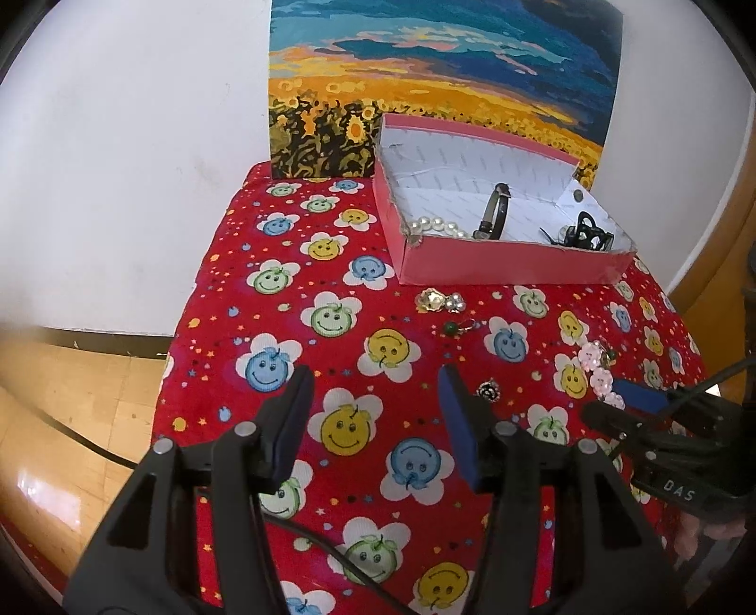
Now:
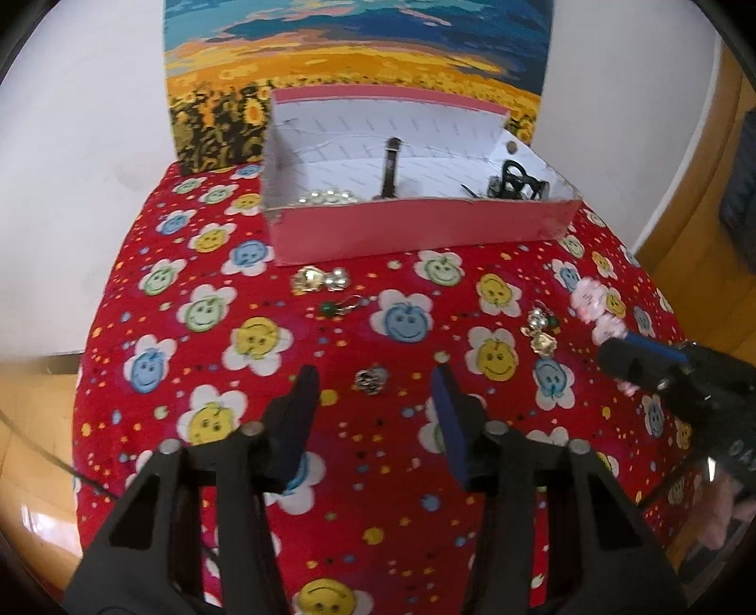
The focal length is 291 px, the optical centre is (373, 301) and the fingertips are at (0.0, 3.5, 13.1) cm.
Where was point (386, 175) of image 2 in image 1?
[498, 217]
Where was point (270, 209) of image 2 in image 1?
[412, 234]
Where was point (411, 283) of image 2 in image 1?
[511, 313]
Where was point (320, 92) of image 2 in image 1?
[426, 123]
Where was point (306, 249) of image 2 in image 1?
[430, 273]
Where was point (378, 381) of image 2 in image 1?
[492, 392]
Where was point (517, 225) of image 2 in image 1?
[587, 271]
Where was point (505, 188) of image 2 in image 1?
[579, 237]
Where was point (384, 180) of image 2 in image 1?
[494, 220]
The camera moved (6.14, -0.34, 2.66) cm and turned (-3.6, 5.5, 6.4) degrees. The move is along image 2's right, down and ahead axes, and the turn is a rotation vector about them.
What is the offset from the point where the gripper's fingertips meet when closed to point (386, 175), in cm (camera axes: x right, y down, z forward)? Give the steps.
In image 1: (498, 217)
Lens distortion: too large to triangulate
Depth by eye ≈ 18.7 cm
Right of the camera ≈ 0.9 cm
Down from the camera ≈ -8.7 cm
From the fingertips = (right, down, depth) - fingertips = (0.9, -8.7, 18.7) - (0.0, 3.5, 13.1) = (0.9, -12.2, 5.6) cm
Between the fingers? no
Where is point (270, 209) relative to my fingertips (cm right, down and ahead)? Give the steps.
In image 1: (412, 234)
Lens distortion: too large to triangulate
Depth by eye ≈ 15.2 cm
Right of the camera ≈ -5.9 cm
Down from the camera ≈ -5.2 cm
From the fingertips = (right, down, depth) - fingertips = (-5.9, -5.2, 15.2) - (0.0, 3.5, 13.1) = (-5.9, -8.7, 2.1) cm
Between the fingers? no
